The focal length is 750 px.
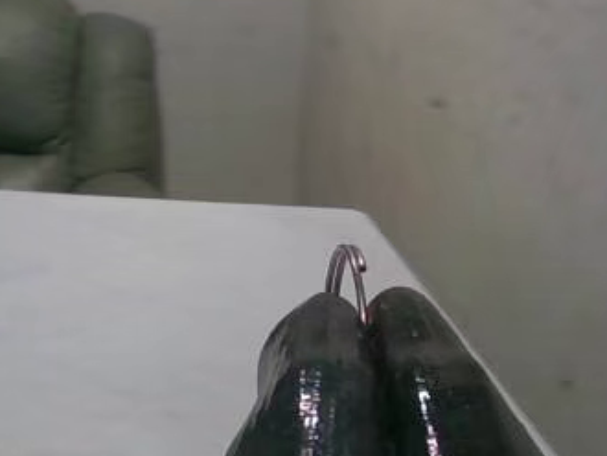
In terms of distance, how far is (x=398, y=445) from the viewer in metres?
0.068

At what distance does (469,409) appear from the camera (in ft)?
0.226

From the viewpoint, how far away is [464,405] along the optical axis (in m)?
0.069

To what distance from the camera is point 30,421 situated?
37.2 cm

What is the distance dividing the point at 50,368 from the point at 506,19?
0.585 metres

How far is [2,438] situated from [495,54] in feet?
2.072

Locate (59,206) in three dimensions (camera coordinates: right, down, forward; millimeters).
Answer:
(-275, -23, 842)

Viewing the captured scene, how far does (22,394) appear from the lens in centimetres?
39.6

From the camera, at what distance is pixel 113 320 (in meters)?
0.495

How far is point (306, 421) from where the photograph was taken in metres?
0.066

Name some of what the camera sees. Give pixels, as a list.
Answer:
- small curved metal wire hook (346, 271)

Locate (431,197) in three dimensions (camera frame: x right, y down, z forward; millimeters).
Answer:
(155, -36, 924)

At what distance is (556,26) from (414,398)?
2.253 feet

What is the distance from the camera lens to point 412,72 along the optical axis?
100.8 centimetres
